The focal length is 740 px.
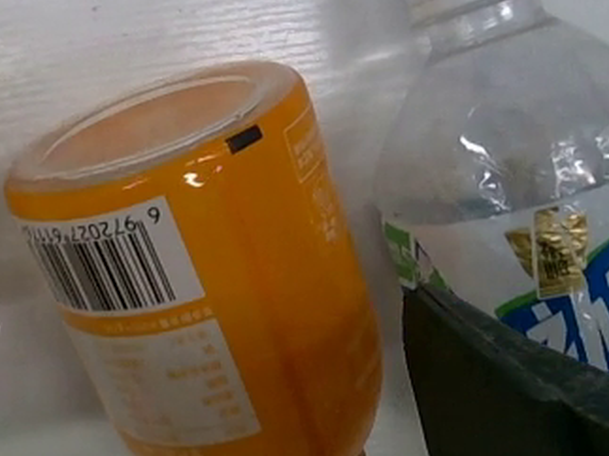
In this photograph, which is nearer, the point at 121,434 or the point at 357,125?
the point at 121,434

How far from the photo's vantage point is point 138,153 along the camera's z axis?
0.127 metres

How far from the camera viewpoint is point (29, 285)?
18.4cm

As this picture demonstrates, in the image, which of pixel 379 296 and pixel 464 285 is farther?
pixel 379 296

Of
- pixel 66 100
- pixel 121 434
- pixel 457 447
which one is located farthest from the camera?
pixel 66 100

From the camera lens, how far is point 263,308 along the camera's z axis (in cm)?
13.2

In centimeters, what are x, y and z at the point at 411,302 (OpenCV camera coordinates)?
(2.1, 1.5, 15.3)

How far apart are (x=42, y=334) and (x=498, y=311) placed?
0.112m

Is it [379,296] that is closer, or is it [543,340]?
[543,340]

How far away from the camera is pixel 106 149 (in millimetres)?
133

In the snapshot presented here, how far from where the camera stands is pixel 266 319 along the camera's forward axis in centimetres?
13.3

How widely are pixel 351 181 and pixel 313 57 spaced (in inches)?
1.39

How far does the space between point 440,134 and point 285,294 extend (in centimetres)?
5.6

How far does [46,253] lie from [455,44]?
0.102 metres

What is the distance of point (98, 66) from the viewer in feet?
0.602

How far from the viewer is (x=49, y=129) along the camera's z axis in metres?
0.181

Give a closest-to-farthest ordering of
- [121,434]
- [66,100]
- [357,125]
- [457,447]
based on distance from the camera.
1. [457,447]
2. [121,434]
3. [66,100]
4. [357,125]

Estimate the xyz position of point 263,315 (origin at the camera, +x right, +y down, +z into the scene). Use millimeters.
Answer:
(-8, 16, 132)

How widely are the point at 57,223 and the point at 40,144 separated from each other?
6.6 cm

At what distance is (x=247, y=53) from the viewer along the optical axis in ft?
0.636

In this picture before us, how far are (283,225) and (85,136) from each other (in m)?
0.046

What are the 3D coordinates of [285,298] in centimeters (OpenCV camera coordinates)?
(-0.4, 1.3, 13.4)

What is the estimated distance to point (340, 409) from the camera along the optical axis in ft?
0.487
